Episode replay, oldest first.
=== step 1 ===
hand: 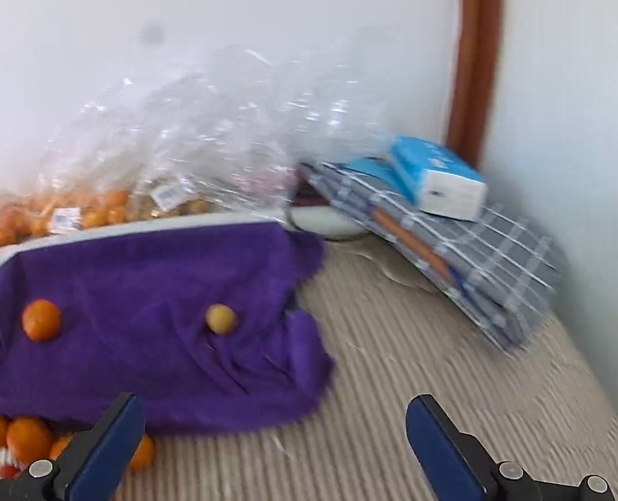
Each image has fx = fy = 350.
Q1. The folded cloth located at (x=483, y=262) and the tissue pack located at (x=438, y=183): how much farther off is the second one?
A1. Roughly 6.3 cm farther from the camera.

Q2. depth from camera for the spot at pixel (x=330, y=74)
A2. That's 48.1 cm.

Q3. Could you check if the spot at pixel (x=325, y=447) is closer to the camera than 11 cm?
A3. nope

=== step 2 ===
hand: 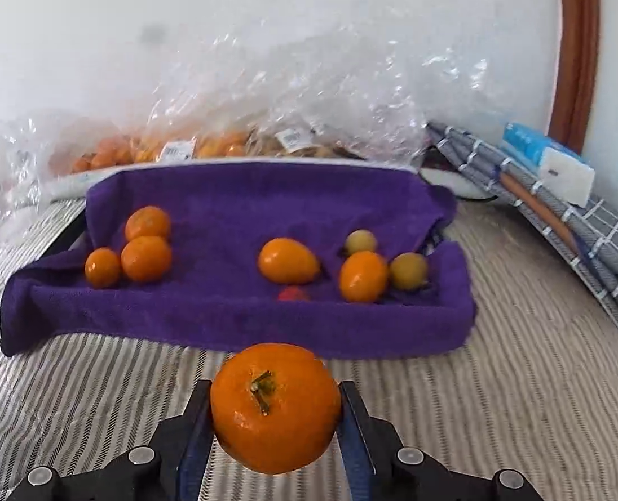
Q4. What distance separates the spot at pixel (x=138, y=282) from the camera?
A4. It's about 24.2 cm away.

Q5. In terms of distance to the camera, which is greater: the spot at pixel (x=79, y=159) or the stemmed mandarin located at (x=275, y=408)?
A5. The spot at pixel (x=79, y=159).

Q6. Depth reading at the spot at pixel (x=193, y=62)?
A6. I'd estimate 44.1 cm.

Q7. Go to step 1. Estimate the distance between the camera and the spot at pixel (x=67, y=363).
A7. Approximately 23.9 cm.

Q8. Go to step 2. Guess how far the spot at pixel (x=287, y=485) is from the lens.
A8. Roughly 14.0 cm from the viewpoint.

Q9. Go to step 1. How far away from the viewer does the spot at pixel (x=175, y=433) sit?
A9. Depth: 20.6 cm.

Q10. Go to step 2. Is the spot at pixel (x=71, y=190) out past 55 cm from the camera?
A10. nope

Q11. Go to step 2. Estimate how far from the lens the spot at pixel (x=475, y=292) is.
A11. About 25.7 cm.

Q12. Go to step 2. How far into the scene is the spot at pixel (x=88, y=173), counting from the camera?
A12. The camera is 37.8 cm from the spot at pixel (x=88, y=173).

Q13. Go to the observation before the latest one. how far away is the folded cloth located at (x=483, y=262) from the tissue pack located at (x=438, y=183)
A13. Just about 11.2 cm.

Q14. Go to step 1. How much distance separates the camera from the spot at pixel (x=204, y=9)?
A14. Estimated at 38.1 cm.

